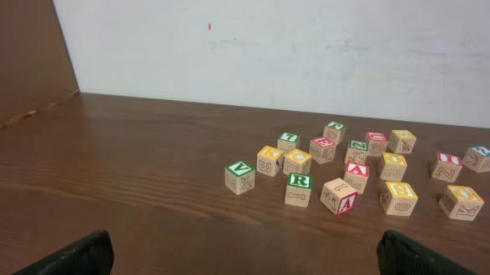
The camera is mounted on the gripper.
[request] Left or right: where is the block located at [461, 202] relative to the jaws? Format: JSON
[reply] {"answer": "right"}
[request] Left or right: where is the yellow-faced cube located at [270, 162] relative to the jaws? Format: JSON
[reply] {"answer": "right"}
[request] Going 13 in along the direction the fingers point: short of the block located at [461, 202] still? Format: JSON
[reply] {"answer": false}
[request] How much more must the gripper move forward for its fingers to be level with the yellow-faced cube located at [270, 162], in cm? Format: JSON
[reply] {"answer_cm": 27.2}
